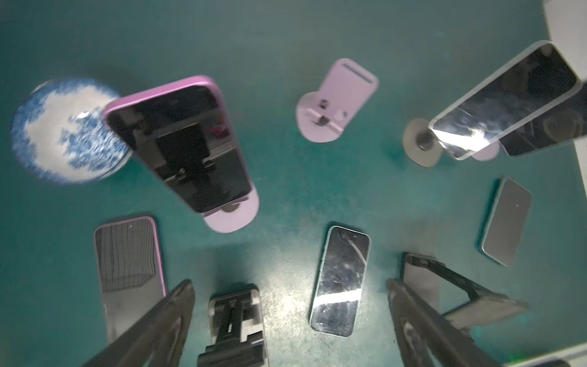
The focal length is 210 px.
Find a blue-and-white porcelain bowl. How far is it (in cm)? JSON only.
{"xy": [63, 130], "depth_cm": 25.8}
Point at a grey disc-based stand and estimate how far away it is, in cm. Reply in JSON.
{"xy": [422, 146], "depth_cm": 37.2}
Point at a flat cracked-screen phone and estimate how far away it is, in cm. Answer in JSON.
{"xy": [340, 283], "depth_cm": 31.5}
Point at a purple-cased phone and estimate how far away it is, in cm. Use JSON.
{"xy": [181, 142], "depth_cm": 15.6}
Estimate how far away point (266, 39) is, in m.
0.347
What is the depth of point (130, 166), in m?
0.288
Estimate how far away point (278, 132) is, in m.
0.332
